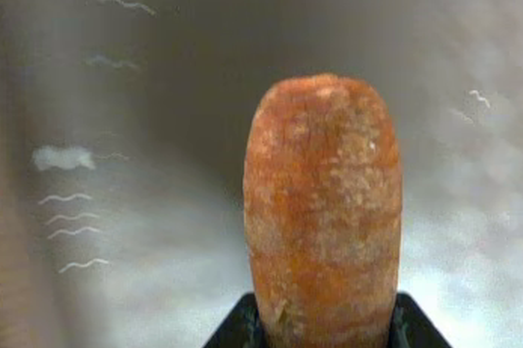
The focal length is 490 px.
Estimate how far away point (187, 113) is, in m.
0.16
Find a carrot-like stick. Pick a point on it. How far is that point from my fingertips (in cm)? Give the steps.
Where the fingertips would meet: pixel (315, 318), depth: about 9.5 cm
Carrot-like stick: pixel (321, 177), depth: about 7.3 cm
Ahead = object depth - fingertip depth = 7.3 - 9.5 = -2.2 cm
Right of the fingertips: about 0.1 cm
Down from the fingertips: about -2.9 cm
Distance = sqrt(ahead^2 + right^2 + down^2) = sqrt((-2.2)^2 + 0.1^2 + (-2.9)^2) = 3.6 cm
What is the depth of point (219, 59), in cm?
16.0
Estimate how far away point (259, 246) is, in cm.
7.8
